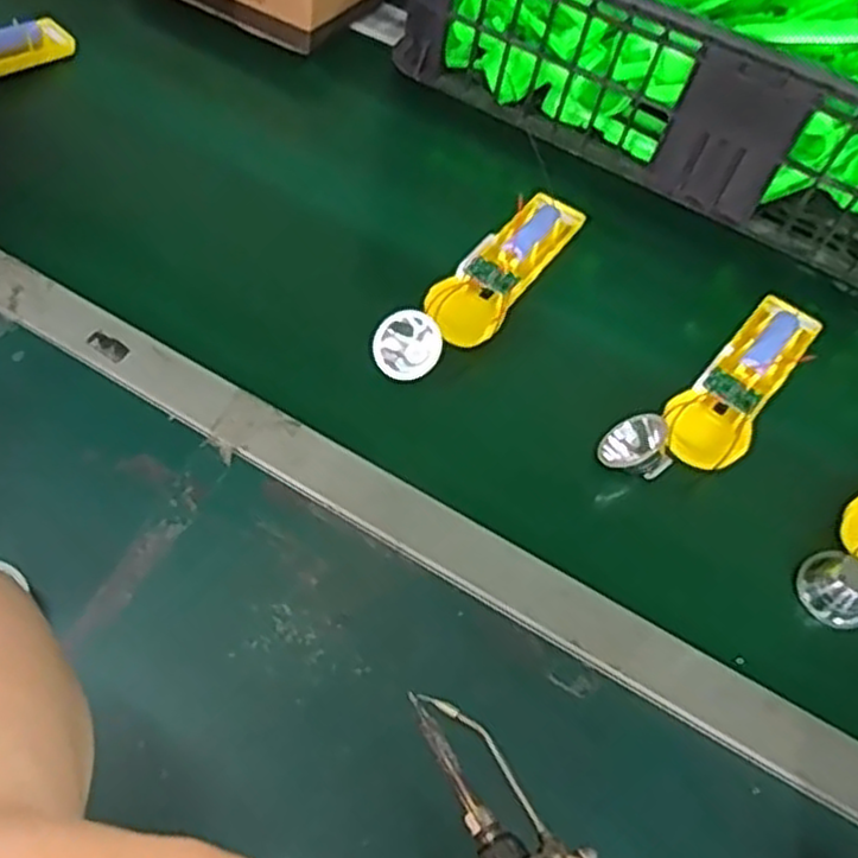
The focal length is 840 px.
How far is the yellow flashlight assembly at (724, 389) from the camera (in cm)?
54.6
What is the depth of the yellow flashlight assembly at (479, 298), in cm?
59.0
